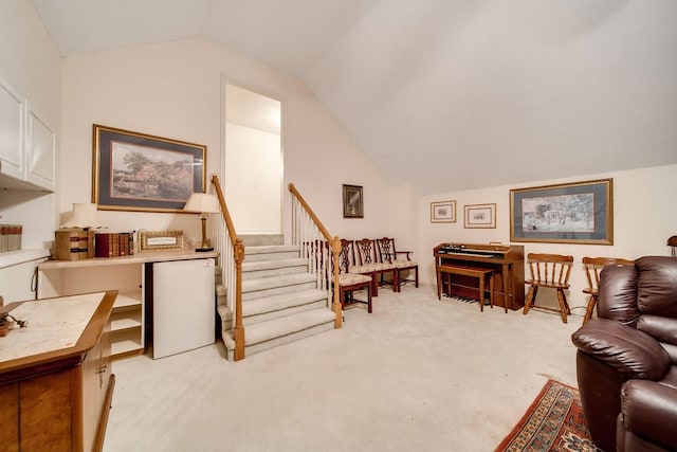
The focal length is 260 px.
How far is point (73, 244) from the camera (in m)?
2.102
